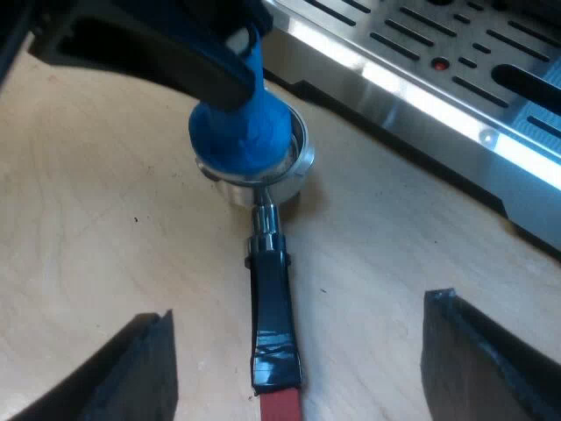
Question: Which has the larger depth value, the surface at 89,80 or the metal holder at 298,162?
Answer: the surface at 89,80

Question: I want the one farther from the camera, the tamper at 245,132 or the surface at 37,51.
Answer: the tamper at 245,132

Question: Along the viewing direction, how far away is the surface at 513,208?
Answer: roughly 307 mm

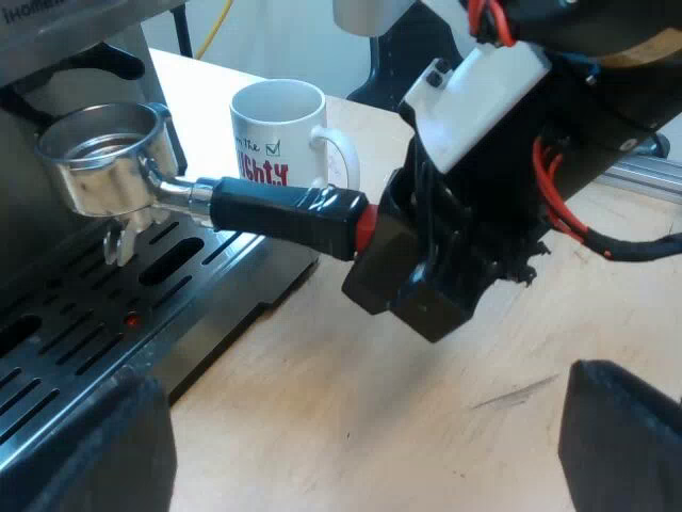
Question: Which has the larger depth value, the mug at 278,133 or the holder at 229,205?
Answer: the mug

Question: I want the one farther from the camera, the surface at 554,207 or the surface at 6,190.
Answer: the surface at 6,190

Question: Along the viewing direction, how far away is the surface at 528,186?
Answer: roughly 223 mm

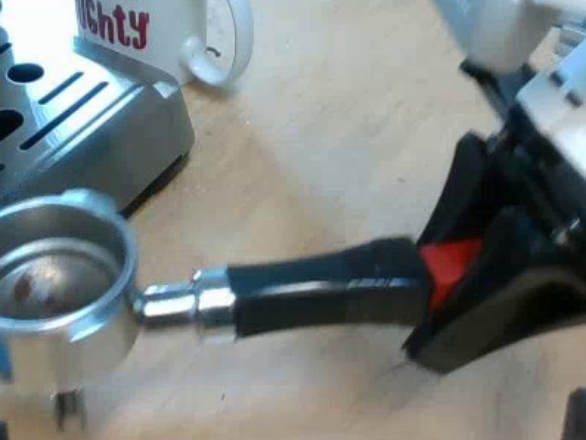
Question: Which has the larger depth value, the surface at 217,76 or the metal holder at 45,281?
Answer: the surface at 217,76

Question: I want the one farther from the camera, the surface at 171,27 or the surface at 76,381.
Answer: the surface at 171,27

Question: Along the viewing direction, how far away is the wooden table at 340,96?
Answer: roughly 574 mm

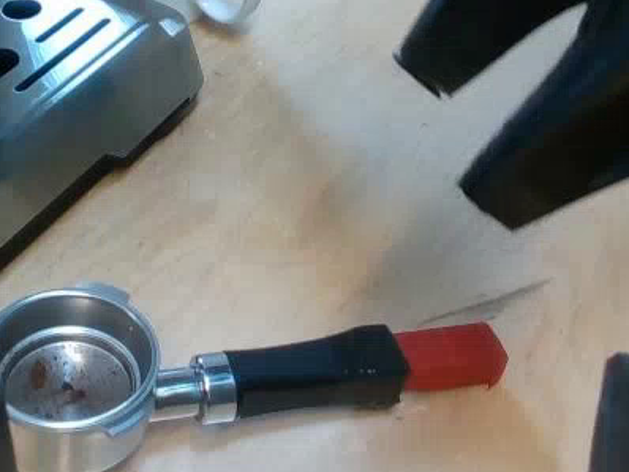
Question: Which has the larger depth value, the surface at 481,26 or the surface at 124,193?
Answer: the surface at 124,193

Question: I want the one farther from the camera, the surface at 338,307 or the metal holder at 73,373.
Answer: the surface at 338,307

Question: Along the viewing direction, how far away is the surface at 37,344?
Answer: roughly 335 mm

